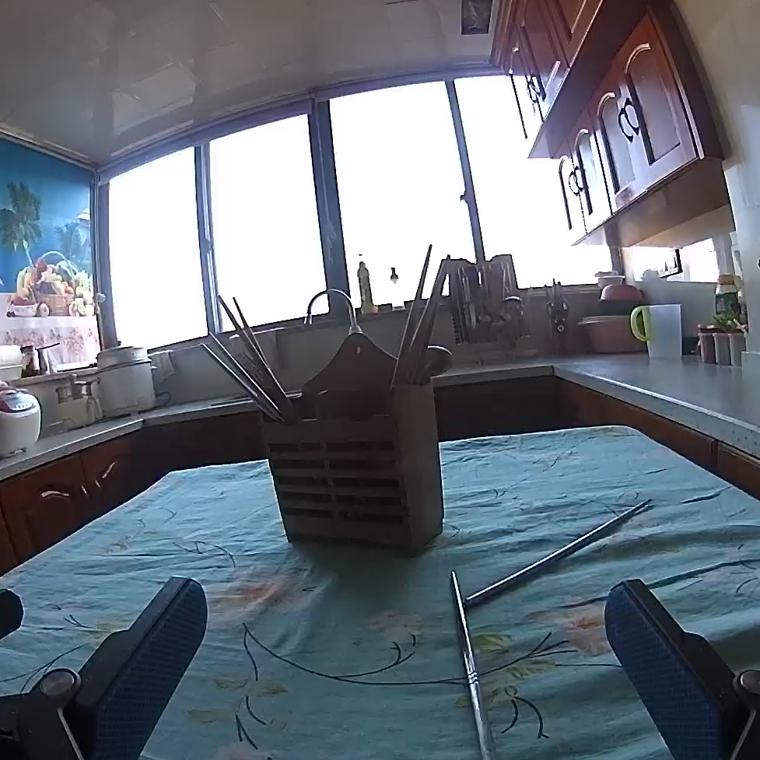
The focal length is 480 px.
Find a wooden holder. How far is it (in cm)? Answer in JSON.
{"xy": [364, 481], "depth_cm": 39.1}
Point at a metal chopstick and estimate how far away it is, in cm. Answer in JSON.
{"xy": [520, 576], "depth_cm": 32.0}
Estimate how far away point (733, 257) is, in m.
1.063
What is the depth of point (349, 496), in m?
0.402
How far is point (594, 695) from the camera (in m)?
0.191
